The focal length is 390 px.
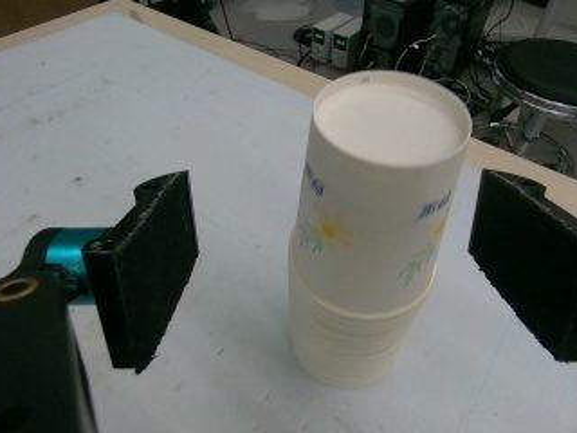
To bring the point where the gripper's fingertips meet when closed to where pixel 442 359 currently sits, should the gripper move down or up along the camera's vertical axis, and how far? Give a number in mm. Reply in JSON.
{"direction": "down", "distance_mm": 88}

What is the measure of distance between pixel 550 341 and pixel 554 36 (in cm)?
187.5

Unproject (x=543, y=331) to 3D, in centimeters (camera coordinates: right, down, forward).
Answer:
(5.5, 2.5, 8.2)

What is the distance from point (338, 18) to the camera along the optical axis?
5.826ft

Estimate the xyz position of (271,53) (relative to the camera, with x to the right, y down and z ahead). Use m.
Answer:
(-0.080, -0.781, 1.876)

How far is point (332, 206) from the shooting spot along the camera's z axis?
5.43 inches

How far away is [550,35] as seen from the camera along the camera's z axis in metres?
1.479

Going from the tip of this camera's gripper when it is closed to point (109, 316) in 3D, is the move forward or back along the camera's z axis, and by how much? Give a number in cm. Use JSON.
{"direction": "back", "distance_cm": 3.7}

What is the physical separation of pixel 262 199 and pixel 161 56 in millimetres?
298

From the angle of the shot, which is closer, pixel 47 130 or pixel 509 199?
pixel 509 199

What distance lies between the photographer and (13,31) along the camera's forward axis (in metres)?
1.576

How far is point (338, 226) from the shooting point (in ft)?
0.463

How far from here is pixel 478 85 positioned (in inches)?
65.31

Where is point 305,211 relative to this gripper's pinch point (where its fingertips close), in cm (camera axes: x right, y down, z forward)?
(-0.6, -0.8, 4.3)

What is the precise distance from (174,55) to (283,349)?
0.428 m

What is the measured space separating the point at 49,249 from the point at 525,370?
0.280 metres

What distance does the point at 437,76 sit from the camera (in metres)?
1.654

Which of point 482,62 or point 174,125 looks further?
point 482,62

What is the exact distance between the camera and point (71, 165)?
0.383 metres

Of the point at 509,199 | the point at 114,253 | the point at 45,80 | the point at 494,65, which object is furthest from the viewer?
the point at 494,65

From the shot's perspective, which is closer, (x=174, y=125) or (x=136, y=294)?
(x=136, y=294)

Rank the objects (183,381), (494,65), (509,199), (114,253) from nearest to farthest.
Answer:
(114,253) < (509,199) < (183,381) < (494,65)

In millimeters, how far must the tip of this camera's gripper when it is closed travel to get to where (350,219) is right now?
26

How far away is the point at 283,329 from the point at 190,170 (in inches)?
7.28

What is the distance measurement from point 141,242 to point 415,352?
22.7 centimetres

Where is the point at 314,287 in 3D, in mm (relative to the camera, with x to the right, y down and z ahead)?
(12, 32, 175)

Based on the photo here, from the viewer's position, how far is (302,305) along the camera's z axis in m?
0.197
